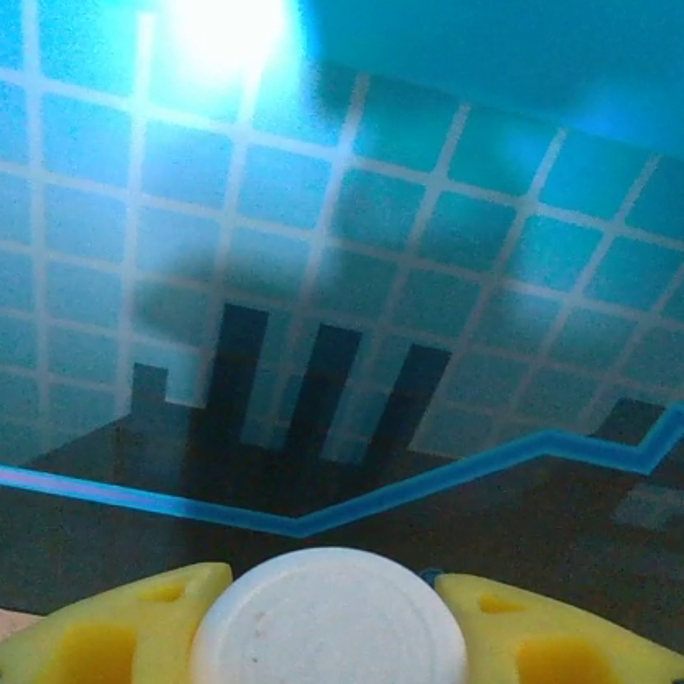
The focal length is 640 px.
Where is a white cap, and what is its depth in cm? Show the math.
Position in the image: (328, 656)
Edge pixels: (192, 657), (465, 657)
Span in pixels = 465 - 192 = 273 px
True span: about 3.0 cm
Distance from the camera = focal length * true span / span in pixels = 640 * 3.0 / 273 = 7.0 cm
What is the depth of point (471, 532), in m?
0.377
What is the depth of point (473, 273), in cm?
26.8
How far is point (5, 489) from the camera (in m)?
0.364
